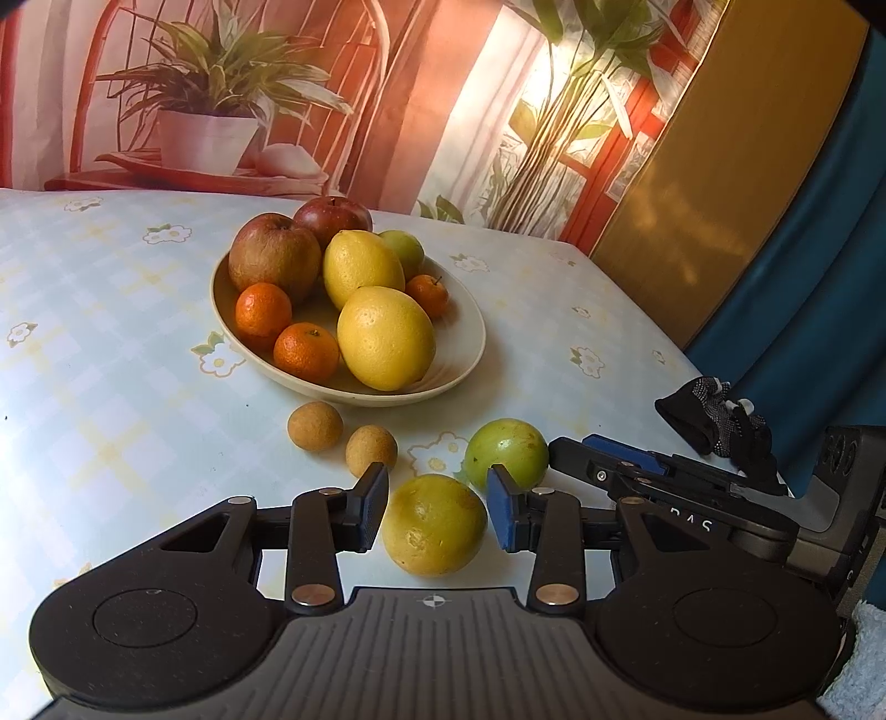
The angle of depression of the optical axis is 38°.
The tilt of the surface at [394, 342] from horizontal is 49°.
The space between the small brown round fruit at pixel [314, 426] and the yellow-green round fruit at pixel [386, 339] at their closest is 2.5 centimetres.
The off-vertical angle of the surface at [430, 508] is 64°.
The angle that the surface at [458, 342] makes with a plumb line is 49°.
